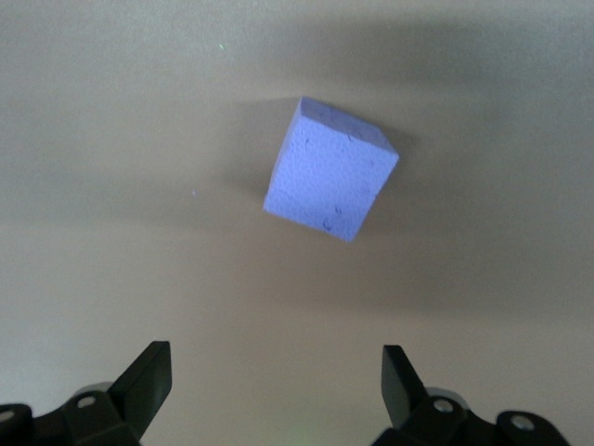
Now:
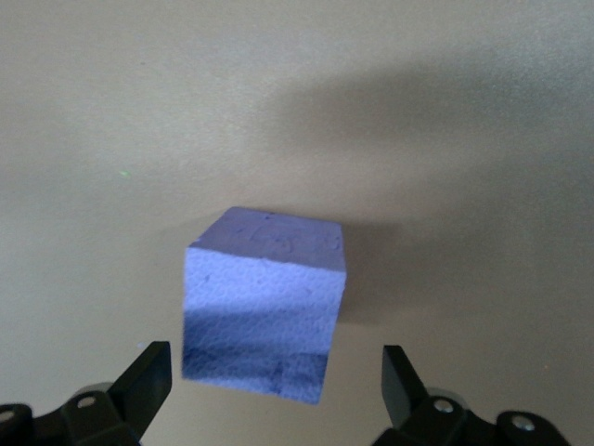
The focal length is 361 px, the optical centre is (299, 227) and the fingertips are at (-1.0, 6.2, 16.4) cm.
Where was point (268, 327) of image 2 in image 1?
[336, 183]
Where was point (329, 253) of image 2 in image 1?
[383, 143]
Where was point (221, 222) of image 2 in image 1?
[304, 105]
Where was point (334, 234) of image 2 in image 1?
[380, 133]
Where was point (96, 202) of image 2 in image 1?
[191, 65]
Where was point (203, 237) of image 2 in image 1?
[303, 111]
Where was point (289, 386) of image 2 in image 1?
[337, 226]
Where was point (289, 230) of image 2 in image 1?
[351, 123]
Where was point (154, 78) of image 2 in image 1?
out of view
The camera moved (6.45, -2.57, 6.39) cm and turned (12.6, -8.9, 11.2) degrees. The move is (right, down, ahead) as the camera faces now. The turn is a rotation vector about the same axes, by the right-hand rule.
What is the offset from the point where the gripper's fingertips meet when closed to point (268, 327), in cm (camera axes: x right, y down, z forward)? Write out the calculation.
Same point in image 1: (336, 183)
Lens distortion: small
With the camera's turn undone = (336, 183) rotated by (-12.6, 8.9, -11.2) degrees = (392, 250)
Shift in x = 392 − 268 = 124 px
Pixels from centre = 392 − 299 = 93 px
Depth = (focal length × move right − pixels from centre × move ahead) / shift = (361 × 6.45 − 93 × 6.39) / 124 = (2328.45 − 594.27) / 124 = 1734.18 / 124 = 14.0 cm
Right of the camera = (x − centre x) × depth / focal length = (268 − 299) × 14.0 / 361 = -1.2 cm
Down from the camera = (y − centre y) × depth / focal length = (327 − 227) × 14.0 / 361 = 3.9 cm
Offset = (right, down, depth) − fingertips = (-1.2, 3.9, 14.0) − (-1.0, 6.2, 16.4) = (-0.2, -2.3, -2.4) cm
Between the fingers? no
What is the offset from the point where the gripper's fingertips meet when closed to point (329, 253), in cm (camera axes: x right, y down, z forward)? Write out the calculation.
Same point in image 1: (383, 143)
Lens distortion: small
With the camera's turn undone = (383, 143) rotated by (-12.6, 8.9, -11.2) degrees = (430, 201)
Shift in x = 430 − 329 = 101 px
Pixels from centre = 430 − 299 = 131 px
Depth = (focal length × move right − pixels from centre × move ahead) / shift = (361 × 6.45 − 131 × 6.39) / 101 = (2328.45 − 837.09) / 101 = 1491.36 / 101 = 14.8 cm
Right of the camera = (x − centre x) × depth / focal length = (329 − 299) × 14.8 / 361 = 1.2 cm
Down from the camera = (y − centre y) × depth / focal length = (253 − 227) × 14.8 / 361 = 1.1 cm
Offset = (right, down, depth) − fingertips = (1.2, 1.1, 14.8) − (-1.0, 6.2, 16.4) = (2.2, -5.1, -1.6) cm
Between the fingers? no
